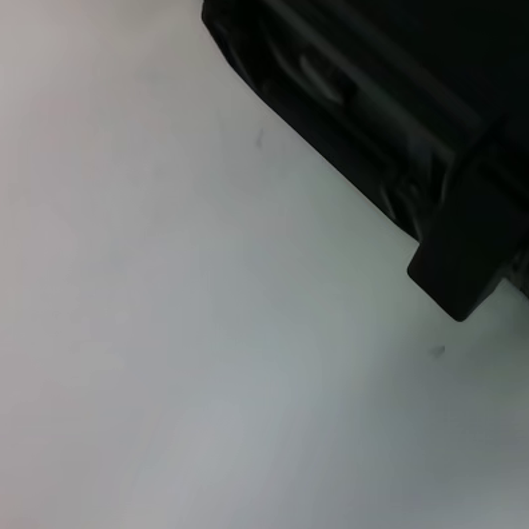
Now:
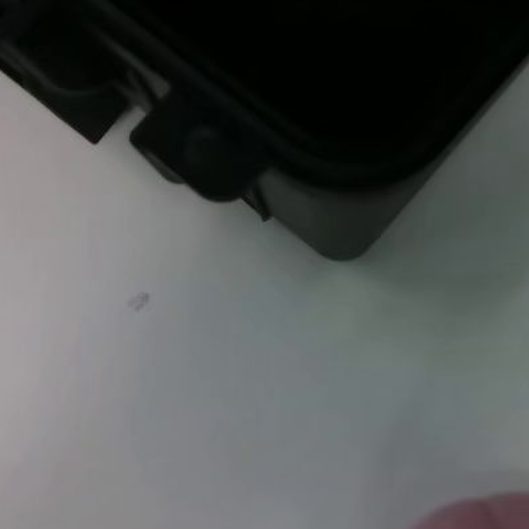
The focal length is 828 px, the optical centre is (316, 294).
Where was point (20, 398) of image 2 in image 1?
[354, 408]
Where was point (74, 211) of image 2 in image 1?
[398, 286]
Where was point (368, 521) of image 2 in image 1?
out of view
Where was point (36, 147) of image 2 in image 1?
[376, 241]
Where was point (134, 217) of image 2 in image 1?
hidden
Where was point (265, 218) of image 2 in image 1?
out of view
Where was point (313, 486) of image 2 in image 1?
out of view
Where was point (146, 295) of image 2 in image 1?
[443, 347]
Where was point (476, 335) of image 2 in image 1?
out of view
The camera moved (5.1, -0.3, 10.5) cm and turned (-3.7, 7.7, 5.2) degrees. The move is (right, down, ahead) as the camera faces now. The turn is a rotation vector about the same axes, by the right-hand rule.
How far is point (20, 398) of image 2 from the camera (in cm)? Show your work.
In image 1: (354, 408)
Lens distortion: small
Without the rotation = (354, 408) rotated by (3.7, -7.7, -5.2) degrees = (250, 355)
Disparity in x = 250 − 20 = 230 px
Pixels from centre = 250 − 316 = -66 px
Depth = (focal length × move right − pixels from centre × move ahead) / disparity = (828 × 5.1 − (-66) × 10.5) / 230 = (4222.8 − (-693)) / 230 = 4915.8 / 230 = 21.4 cm
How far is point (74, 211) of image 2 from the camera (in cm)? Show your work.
In image 1: (398, 286)
Lens distortion: small
Without the rotation = (398, 286) rotated by (3.7, -7.7, -5.2) degrees = (283, 230)
Disparity in x = 283 − 74 = 209 px
Pixels from centre = 283 − 316 = -33 px
Depth = (focal length × move right − pixels from centre × move ahead) / disparity = (828 × 5.1 − (-33) × 10.5) / 209 = (4222.8 − (-346.5)) / 209 = 4569.3 / 209 = 21.9 cm
